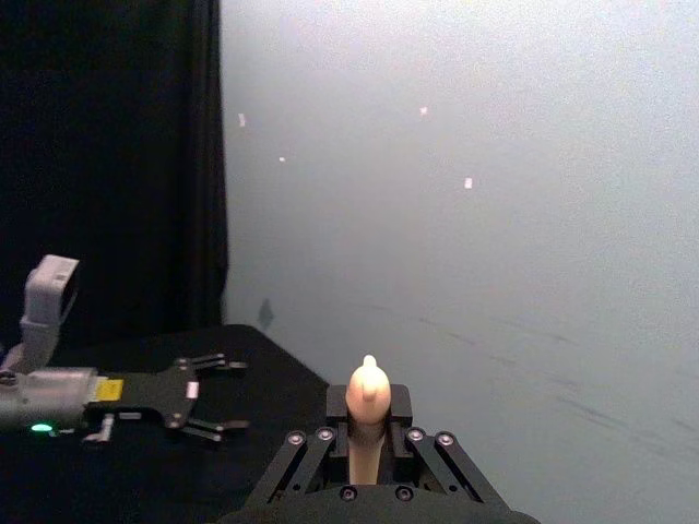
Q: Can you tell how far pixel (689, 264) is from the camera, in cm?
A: About 33cm.
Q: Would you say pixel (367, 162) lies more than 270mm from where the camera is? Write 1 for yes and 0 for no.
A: 1
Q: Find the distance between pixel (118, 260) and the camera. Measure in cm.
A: About 97cm.
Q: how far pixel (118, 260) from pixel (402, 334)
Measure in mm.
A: About 710mm.
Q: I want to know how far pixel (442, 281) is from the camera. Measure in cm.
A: About 53cm.
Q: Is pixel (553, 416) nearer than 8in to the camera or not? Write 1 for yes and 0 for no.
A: 0
